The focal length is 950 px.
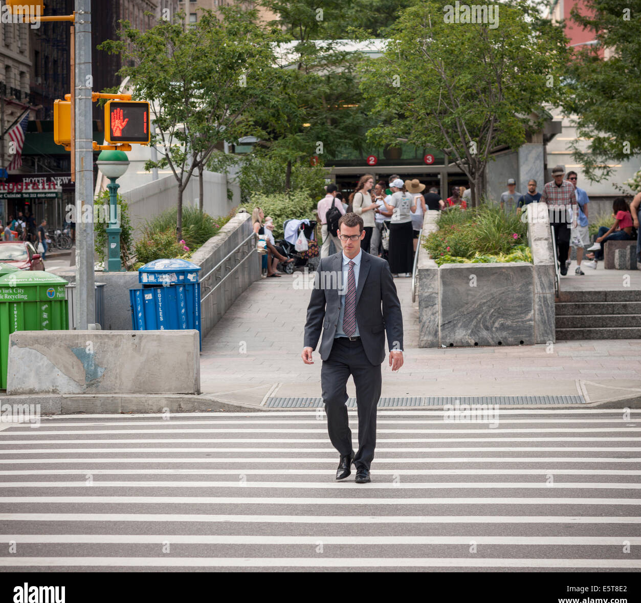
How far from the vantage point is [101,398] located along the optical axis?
35.2 ft

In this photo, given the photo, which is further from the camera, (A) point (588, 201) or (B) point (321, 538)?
(A) point (588, 201)

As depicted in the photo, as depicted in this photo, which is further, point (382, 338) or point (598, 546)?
point (382, 338)

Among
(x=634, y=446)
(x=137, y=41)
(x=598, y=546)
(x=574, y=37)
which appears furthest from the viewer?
(x=574, y=37)

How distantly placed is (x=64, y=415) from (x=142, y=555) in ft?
18.0

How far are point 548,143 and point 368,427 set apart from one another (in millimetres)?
34127

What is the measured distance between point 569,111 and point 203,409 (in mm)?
21134

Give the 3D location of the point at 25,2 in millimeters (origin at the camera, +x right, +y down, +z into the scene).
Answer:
(-3621, -3668, 11678)

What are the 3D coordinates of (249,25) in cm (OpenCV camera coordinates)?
(-148, -580, 1996)

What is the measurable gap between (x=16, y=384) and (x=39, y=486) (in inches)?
152

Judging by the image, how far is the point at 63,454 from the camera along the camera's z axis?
27.5 feet

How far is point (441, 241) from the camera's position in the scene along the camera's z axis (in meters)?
15.9

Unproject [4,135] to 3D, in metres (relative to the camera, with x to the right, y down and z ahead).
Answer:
(-17.16, -9.00, 51.63)

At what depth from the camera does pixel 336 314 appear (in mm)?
7230

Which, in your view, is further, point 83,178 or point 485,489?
point 83,178

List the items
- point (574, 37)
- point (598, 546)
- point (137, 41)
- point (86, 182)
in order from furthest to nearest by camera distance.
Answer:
point (574, 37) > point (137, 41) > point (86, 182) > point (598, 546)

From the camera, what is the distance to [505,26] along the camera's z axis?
19884 millimetres

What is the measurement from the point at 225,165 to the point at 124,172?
13.4 metres

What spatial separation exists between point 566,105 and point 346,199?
20335 millimetres

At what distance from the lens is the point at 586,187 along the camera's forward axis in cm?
4002

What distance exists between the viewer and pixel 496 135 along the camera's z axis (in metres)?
22.3

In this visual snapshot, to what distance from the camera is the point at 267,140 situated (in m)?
34.2

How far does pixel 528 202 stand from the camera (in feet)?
62.8
